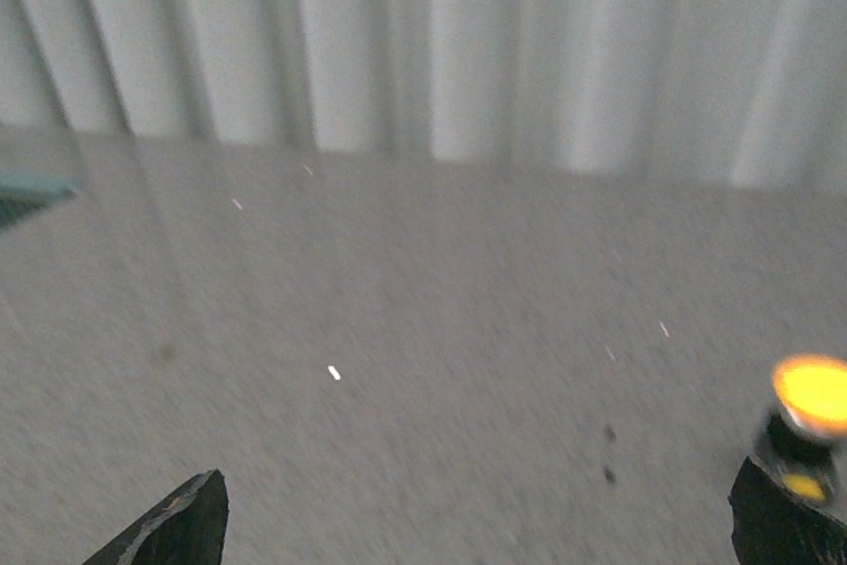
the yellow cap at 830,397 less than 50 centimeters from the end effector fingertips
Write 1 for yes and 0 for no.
1
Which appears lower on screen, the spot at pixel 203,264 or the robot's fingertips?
the robot's fingertips
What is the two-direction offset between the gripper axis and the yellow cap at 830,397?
16.1 centimeters right, then 6.8 centimeters down
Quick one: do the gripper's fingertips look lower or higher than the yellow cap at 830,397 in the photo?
lower
